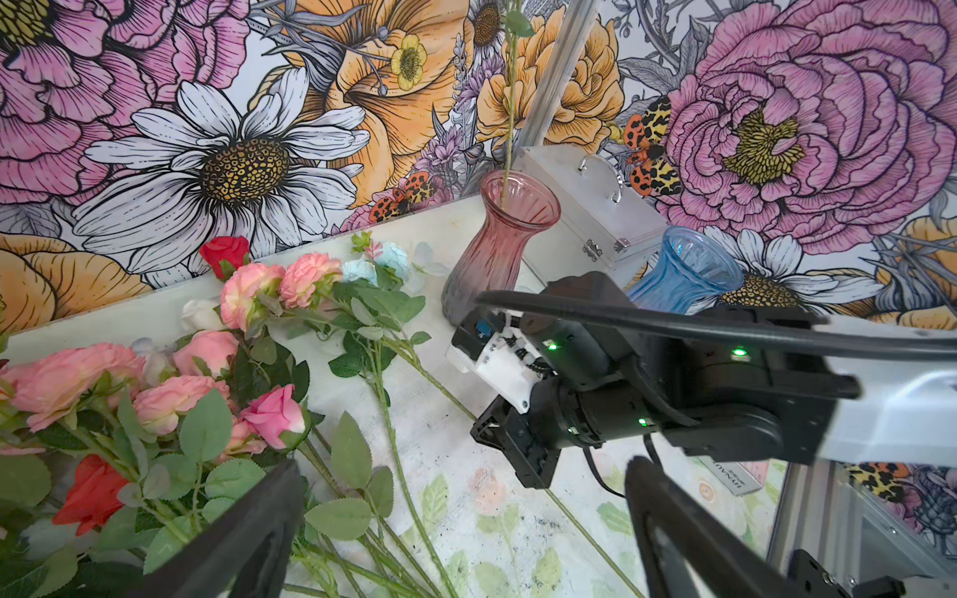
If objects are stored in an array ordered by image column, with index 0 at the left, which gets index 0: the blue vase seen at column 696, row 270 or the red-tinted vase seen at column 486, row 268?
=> the red-tinted vase
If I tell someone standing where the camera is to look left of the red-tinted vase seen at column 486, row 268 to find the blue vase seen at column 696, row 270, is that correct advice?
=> no
